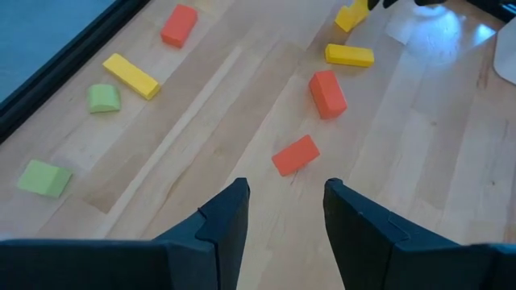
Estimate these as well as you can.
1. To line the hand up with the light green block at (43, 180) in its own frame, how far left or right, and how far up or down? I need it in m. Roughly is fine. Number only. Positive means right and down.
[-0.23, 0.07]
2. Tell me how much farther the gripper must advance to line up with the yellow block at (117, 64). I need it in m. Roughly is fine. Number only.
0.25
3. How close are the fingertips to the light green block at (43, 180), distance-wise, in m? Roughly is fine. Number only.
0.28
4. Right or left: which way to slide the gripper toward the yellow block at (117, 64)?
left
